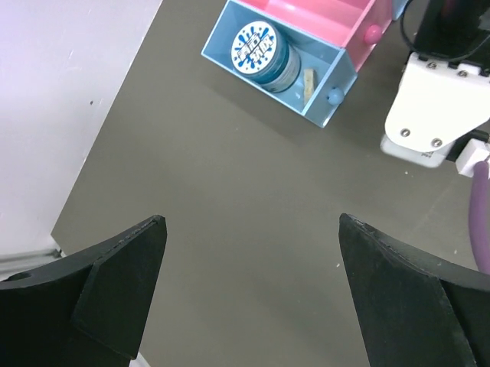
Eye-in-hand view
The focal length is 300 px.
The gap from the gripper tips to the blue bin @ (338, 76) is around 228 mm.
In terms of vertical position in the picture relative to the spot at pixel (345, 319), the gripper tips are further up.
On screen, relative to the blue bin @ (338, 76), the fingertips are lower.
